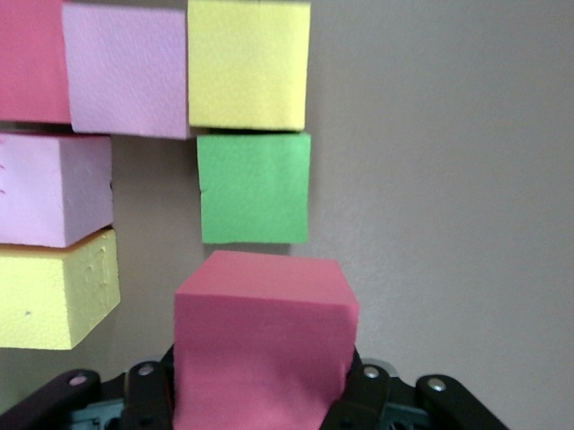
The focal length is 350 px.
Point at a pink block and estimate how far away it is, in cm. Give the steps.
Pixel: (265, 322)
Endpoints: (175, 340), (353, 341)
Apparent span = sqrt((353 - 175)^2 + (341 - 340)^2) = 178 px
True span: about 5.7 cm
Depth = focal length * true span / apparent span = 350 * 5.7 / 178 = 11.2 cm
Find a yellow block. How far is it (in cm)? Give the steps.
Pixel: (56, 291)
Endpoints: (60, 249), (60, 348)
Apparent span = 348 - 249 = 99 px
True span: about 6.0 cm
Depth = focal length * true span / apparent span = 350 * 6.0 / 99 = 21.2 cm
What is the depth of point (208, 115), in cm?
17.7
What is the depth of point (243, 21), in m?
0.166
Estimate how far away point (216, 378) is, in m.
0.112
